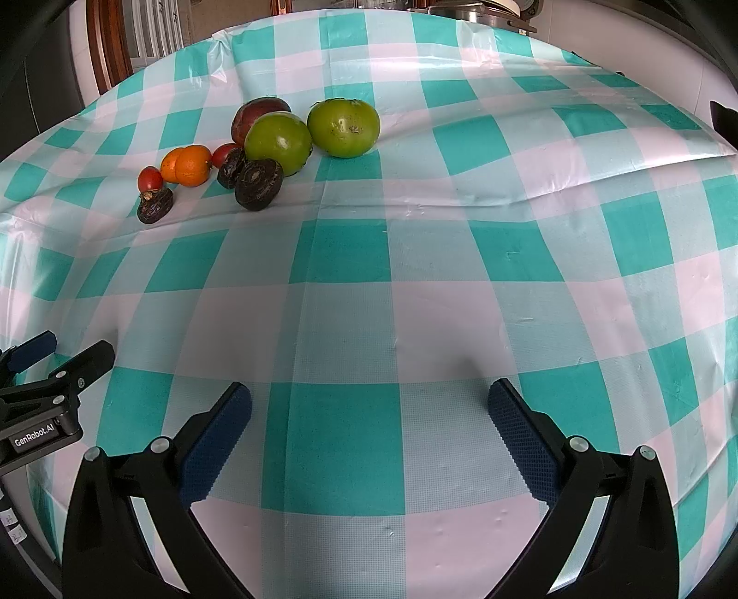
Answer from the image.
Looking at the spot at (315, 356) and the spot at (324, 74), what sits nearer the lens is the spot at (315, 356).
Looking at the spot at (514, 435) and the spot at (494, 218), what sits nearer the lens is the spot at (514, 435).
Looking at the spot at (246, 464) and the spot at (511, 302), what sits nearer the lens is the spot at (246, 464).
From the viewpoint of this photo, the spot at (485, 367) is 4.7 inches away.
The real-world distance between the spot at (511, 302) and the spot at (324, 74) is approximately 12.3 inches.
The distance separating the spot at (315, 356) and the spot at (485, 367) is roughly 3.1 inches.
